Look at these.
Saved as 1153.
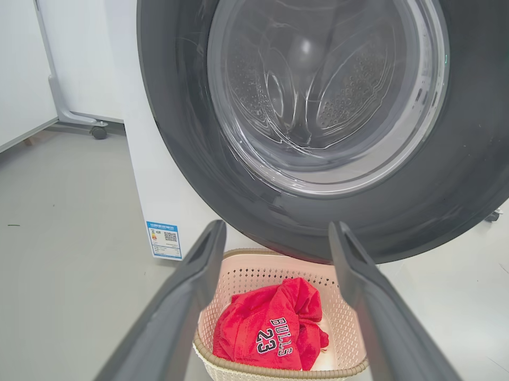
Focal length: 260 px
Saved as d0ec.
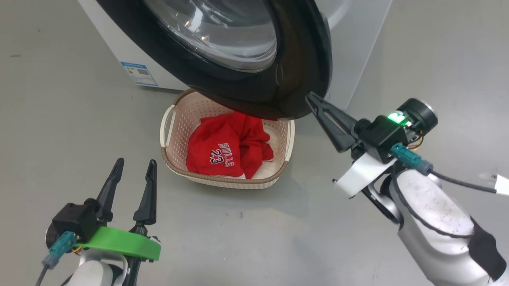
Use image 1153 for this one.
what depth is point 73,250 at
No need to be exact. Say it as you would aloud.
Six hundred three millimetres.

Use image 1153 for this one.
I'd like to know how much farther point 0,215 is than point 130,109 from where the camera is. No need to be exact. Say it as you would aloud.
Two hundred forty-three millimetres.

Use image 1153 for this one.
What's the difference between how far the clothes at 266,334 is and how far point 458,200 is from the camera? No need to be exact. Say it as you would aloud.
One hundred thirty-one millimetres.

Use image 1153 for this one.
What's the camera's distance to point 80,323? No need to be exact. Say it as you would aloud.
Four hundred seventy millimetres.

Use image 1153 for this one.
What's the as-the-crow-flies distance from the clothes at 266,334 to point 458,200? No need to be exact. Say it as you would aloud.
Three hundred eight millimetres.

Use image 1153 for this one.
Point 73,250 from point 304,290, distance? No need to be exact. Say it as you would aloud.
Five hundred sixteen millimetres.

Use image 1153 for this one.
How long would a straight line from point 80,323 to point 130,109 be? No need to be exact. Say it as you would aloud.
Three hundred eighty-one millimetres.

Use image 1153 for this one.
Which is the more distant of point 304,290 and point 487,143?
Point 304,290.

